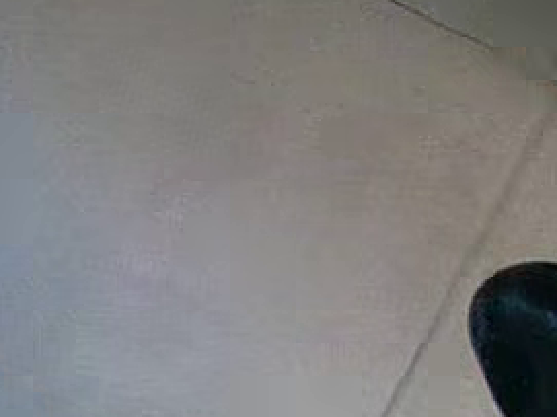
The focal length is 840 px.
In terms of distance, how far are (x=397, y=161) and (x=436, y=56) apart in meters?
0.088

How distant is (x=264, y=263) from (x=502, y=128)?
211mm

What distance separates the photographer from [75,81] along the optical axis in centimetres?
66.4

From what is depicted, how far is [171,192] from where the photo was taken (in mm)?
661

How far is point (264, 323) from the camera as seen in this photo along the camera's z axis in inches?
25.88

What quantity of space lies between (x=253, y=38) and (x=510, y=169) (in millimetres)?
224

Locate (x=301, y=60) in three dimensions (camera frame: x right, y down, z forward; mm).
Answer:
(16, -118, 668)

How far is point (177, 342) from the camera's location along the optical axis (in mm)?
655

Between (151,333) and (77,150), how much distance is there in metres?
0.159

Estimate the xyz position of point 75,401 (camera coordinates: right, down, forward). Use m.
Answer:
(-0.164, 0.155, 0.650)

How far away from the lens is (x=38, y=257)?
2.153 ft

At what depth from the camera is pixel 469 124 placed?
0.667 metres

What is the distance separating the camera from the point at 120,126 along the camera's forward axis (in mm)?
662

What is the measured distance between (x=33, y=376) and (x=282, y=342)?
0.201 meters

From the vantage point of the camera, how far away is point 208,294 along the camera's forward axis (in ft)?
2.158

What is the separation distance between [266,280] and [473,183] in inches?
6.94

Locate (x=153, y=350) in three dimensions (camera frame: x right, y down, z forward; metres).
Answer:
(-0.101, 0.113, 0.654)

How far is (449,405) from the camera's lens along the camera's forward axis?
658mm
